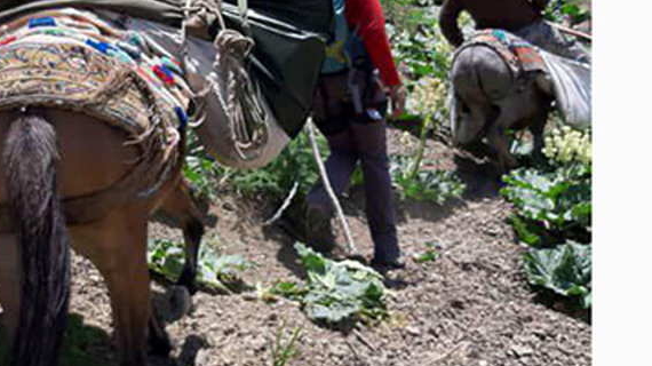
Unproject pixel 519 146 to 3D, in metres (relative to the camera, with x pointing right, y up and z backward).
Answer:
(1.49, 0.28, -7.17)

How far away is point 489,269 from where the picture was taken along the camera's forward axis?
5502 mm

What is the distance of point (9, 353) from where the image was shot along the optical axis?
7.53ft

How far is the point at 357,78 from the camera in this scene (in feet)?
16.2

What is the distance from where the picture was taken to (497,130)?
22.4 ft

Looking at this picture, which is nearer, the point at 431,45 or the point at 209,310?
the point at 209,310

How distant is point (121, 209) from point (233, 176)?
105 inches

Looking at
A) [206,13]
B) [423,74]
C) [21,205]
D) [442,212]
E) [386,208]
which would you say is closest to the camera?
[21,205]

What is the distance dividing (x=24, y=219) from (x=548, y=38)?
5.28 m

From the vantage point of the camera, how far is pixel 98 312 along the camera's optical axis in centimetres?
365

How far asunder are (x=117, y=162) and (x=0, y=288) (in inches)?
18.8

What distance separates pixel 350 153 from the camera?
526 cm

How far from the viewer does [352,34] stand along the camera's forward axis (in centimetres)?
484

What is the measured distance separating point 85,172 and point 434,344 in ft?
7.83

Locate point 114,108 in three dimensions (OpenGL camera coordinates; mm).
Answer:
(-594, 211, -2500)

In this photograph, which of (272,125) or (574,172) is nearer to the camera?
(272,125)

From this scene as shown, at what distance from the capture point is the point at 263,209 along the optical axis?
5.37 meters

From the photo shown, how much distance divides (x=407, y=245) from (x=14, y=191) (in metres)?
3.74

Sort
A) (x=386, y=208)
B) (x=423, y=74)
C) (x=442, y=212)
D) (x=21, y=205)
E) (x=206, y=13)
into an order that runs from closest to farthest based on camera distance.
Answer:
(x=21, y=205) < (x=206, y=13) < (x=386, y=208) < (x=442, y=212) < (x=423, y=74)

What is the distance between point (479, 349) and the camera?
4523 millimetres

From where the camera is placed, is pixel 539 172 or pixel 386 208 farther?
pixel 539 172

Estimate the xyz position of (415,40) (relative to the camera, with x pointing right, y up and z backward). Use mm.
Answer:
(849, 1355, -8666)

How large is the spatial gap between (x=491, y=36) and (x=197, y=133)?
397 cm
